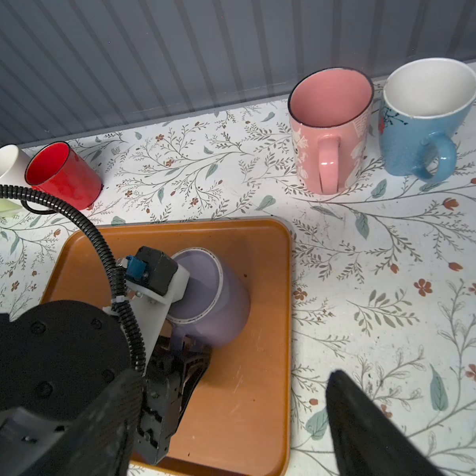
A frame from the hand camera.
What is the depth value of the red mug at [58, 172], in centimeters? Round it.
43 cm

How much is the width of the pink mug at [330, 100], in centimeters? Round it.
8 cm

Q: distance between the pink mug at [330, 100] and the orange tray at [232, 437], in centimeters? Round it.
37 cm

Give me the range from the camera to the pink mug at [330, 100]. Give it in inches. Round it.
13 in

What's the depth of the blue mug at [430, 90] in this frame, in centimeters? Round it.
30 cm

